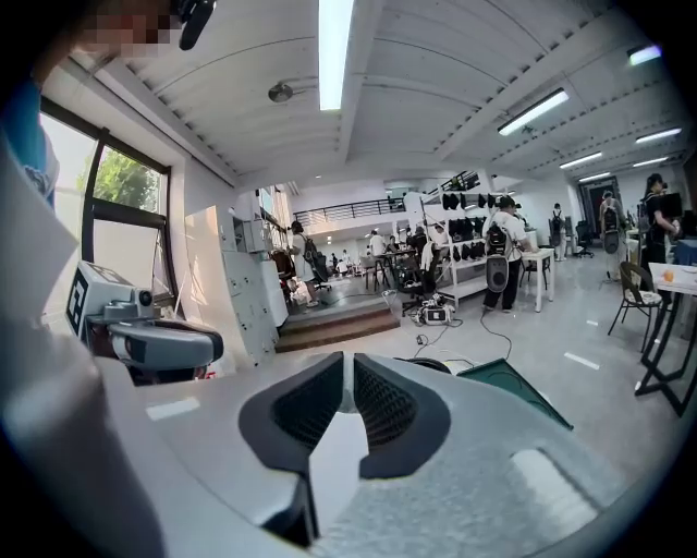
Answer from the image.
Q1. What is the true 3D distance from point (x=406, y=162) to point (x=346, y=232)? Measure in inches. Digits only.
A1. 97.3

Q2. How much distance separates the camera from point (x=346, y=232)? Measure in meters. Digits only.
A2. 4.640

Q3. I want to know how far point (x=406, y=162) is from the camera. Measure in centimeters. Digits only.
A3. 261.8

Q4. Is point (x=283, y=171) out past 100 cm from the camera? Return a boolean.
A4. true

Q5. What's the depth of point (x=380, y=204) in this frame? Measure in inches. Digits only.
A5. 180.6

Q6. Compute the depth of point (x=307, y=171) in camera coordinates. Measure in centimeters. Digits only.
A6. 241.1

